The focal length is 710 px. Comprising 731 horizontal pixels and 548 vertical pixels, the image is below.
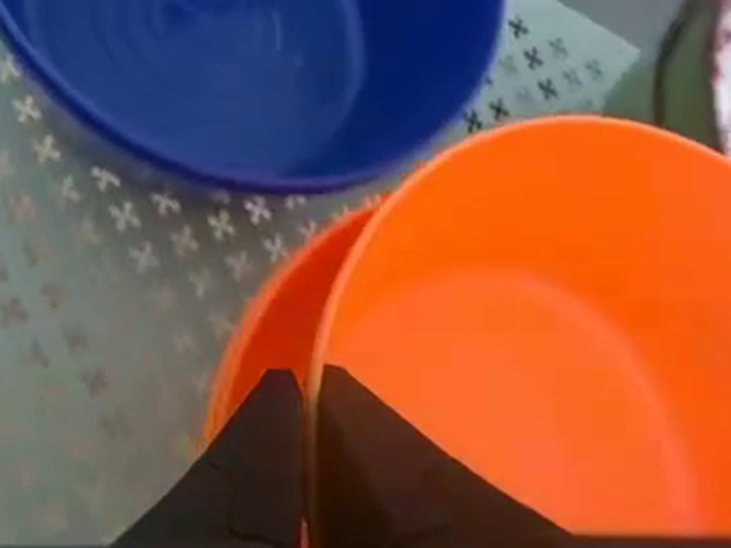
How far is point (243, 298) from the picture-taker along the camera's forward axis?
0.594ft

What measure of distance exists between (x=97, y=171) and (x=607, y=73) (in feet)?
0.594

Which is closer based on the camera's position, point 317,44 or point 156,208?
point 156,208

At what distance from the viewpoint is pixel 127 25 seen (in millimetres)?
179

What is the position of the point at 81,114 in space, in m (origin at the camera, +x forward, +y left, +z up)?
(0.131, 0.055, 0.031)

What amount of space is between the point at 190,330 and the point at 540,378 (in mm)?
81

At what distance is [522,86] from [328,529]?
18.8 cm

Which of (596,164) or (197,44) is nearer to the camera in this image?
(596,164)

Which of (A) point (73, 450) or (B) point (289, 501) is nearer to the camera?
(B) point (289, 501)

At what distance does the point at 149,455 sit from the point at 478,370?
7.7 centimetres

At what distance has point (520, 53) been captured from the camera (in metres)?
0.246

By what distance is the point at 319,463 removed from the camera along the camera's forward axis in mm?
88

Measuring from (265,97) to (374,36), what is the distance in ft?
0.118

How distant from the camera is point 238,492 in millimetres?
66

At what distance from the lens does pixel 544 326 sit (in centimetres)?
16.1

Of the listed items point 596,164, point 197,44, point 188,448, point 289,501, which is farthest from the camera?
point 197,44

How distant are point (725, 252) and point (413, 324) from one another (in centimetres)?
6.4

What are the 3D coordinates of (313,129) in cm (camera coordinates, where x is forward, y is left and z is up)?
(19.6, 1.5, 4.0)

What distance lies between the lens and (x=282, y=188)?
0.469ft

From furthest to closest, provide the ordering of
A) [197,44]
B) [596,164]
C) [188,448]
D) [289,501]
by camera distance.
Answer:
[197,44], [188,448], [596,164], [289,501]

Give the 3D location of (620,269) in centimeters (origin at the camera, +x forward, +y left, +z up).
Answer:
(16.1, -5.3, 0.1)

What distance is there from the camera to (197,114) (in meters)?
0.183

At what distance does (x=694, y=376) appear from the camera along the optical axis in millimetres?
166
